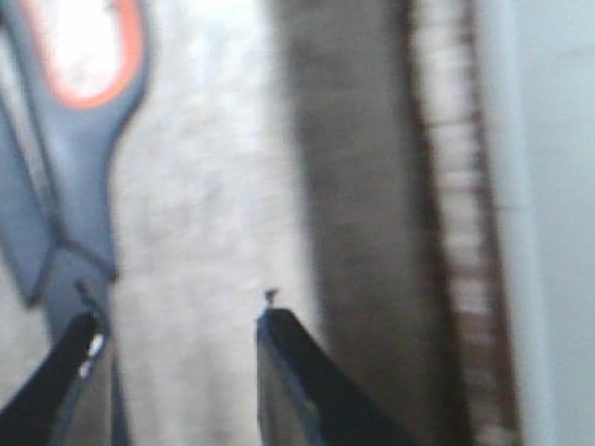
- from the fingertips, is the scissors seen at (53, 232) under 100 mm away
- Yes
